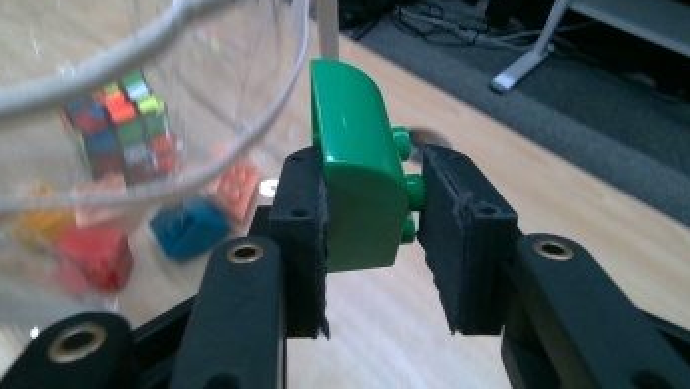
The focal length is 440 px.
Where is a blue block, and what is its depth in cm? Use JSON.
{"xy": [190, 226], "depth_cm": 26.6}
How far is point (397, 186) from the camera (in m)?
0.090
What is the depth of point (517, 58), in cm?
181.2
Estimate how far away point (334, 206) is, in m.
0.091
